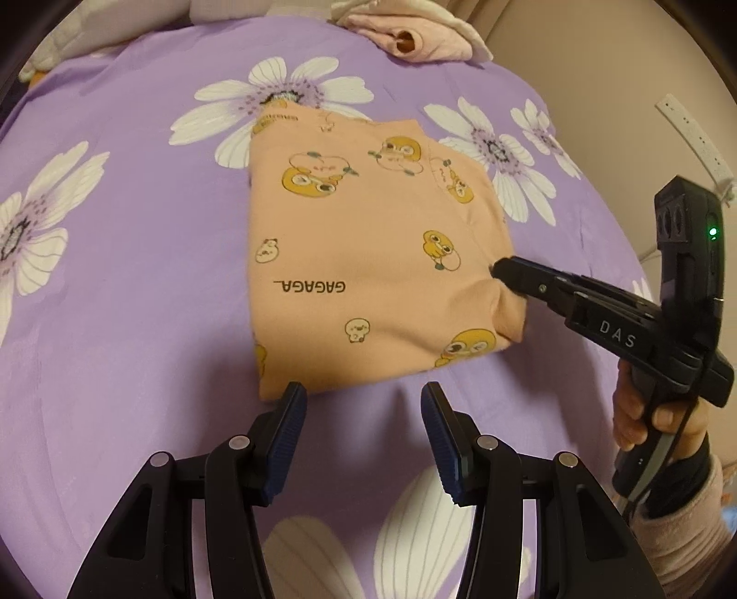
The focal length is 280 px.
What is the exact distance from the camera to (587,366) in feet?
0.70

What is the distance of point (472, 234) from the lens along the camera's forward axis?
183 mm

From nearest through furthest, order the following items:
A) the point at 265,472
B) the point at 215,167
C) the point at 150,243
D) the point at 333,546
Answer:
1. the point at 265,472
2. the point at 333,546
3. the point at 150,243
4. the point at 215,167

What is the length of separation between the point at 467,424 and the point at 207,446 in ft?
0.38

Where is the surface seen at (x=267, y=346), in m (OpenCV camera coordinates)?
(-0.048, 0.014, 0.132)

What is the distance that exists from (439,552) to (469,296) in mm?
152

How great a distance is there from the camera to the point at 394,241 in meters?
0.15

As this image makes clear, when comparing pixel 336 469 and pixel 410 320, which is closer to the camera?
pixel 336 469

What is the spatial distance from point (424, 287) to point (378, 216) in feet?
0.16

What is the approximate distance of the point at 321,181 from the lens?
0.16 metres

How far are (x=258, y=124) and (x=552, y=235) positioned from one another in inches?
13.07

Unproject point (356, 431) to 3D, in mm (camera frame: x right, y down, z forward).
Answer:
(-6, 58, 136)

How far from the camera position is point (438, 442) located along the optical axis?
8.4 centimetres

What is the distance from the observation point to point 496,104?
408mm

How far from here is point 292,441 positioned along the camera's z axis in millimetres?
92

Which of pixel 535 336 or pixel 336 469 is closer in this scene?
pixel 336 469

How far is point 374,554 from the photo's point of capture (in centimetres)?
10.9

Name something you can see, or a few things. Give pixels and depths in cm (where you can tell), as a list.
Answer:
- outlet strip (691,134)
- folded orange garment (369,258): 14.8 cm
- purple flowered bedsheet (129,286): 12.7 cm
